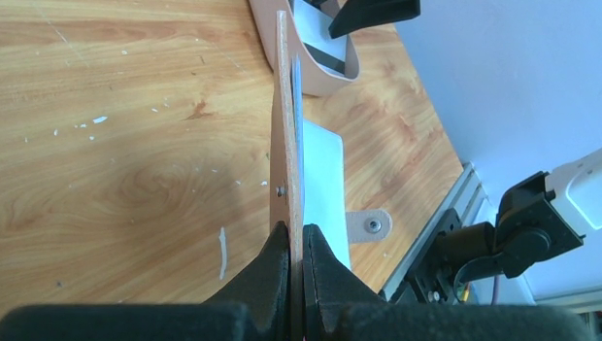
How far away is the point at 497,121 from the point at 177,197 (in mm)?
642

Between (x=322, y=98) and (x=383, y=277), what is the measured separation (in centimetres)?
18.8

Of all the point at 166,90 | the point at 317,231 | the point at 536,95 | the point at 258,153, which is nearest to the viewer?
the point at 317,231

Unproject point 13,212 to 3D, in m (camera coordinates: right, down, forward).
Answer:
(-0.128, 0.019, 0.185)

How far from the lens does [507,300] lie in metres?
0.65

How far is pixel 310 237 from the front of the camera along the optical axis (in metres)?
0.13

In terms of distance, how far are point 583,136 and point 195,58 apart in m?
0.65

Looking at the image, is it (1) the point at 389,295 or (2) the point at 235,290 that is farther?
(1) the point at 389,295

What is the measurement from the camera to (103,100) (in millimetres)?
240

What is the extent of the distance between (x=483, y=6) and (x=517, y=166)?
281mm

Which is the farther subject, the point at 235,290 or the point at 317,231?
the point at 317,231

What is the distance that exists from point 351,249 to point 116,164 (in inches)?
8.63

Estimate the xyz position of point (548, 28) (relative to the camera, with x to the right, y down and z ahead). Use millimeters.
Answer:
(385, -221, 651)

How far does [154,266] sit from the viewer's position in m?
0.23

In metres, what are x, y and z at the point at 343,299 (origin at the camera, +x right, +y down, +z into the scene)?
(0.008, 0.026, 0.082)

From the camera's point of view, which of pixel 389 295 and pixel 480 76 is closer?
pixel 389 295

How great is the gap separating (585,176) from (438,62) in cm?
40.8

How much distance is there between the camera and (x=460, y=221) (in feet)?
1.98

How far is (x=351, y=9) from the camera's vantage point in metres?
0.36

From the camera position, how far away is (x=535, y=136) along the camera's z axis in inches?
27.86

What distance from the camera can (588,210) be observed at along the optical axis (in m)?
0.39

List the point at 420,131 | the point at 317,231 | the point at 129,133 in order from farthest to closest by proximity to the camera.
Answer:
the point at 420,131, the point at 129,133, the point at 317,231

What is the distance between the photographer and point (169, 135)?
0.875ft
